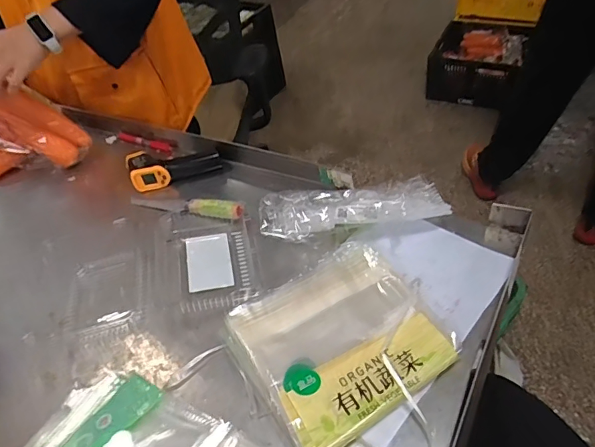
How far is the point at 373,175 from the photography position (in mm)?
1934

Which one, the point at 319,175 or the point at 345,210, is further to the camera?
the point at 319,175

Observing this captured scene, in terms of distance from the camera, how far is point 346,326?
53.5cm

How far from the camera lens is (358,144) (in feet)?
6.925

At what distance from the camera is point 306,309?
21.96 inches

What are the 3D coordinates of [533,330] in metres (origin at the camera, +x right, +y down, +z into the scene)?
(0.742, 0.334, 1.377)

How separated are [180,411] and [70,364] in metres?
0.184

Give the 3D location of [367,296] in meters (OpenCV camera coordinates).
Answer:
(0.087, 0.090, 0.553)

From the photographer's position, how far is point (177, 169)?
796 millimetres

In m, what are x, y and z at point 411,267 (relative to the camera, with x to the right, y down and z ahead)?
(0.153, 0.058, 0.601)

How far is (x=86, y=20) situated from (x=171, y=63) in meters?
0.215

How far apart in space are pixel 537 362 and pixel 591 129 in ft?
3.305

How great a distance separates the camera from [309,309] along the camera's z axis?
55.5 cm

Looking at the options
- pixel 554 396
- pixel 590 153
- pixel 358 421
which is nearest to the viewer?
pixel 358 421

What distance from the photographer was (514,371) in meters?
1.291

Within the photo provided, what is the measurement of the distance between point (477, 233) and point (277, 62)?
6.318 feet

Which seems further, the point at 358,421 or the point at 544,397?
the point at 544,397

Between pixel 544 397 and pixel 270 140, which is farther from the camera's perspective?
pixel 270 140

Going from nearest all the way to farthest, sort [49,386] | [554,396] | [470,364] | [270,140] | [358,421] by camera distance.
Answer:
[358,421]
[470,364]
[49,386]
[554,396]
[270,140]

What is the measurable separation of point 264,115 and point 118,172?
791 millimetres

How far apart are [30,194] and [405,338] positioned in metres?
0.714

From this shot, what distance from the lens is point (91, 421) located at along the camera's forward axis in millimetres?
500

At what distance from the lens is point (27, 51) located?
2.409 feet
